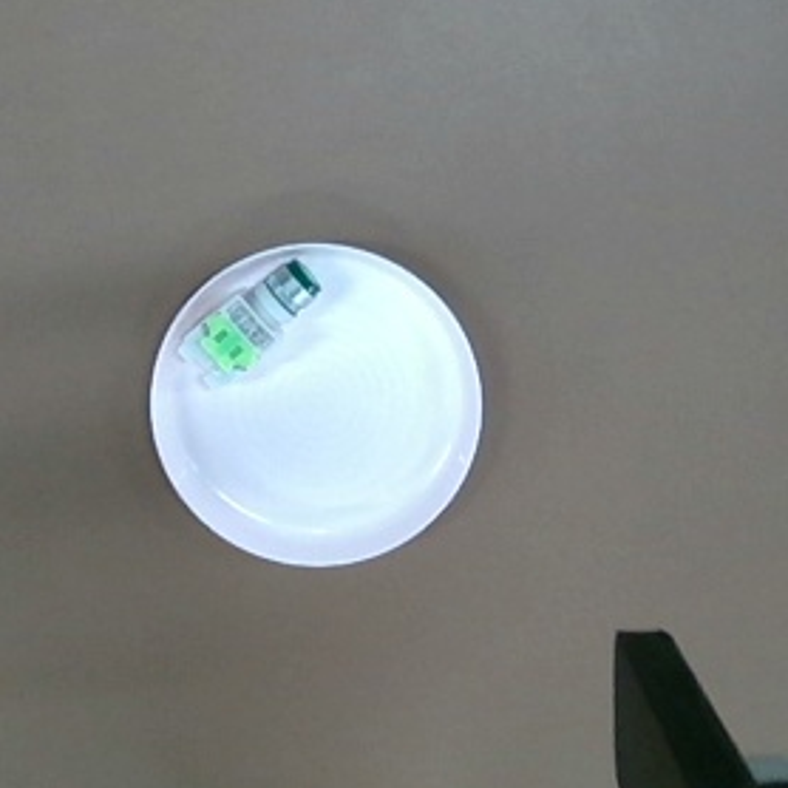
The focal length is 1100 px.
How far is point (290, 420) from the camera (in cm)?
62.8
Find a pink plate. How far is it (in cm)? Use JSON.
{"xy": [350, 454], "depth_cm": 63.0}
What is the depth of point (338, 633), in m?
0.646
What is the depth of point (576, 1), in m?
0.599
